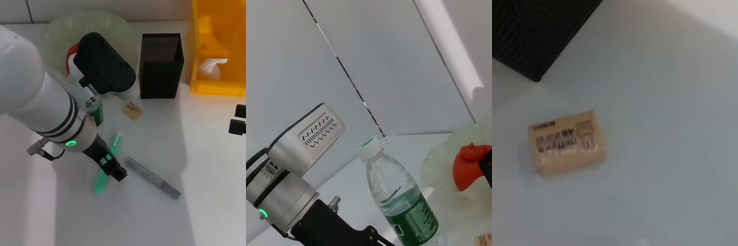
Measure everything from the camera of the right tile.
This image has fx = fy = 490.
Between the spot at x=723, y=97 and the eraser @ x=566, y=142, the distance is 3.2 in.
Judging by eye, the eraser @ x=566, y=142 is 8.7 in from the camera.
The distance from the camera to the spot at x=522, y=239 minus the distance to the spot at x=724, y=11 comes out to -1.8 in.
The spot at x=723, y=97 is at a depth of 9.6 in.
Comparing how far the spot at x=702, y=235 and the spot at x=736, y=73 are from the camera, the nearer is the spot at x=702, y=235.
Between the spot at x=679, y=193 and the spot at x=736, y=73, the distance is 2.8 in.
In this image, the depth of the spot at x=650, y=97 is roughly 9.6 in.
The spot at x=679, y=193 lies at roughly 8.8 in from the camera.
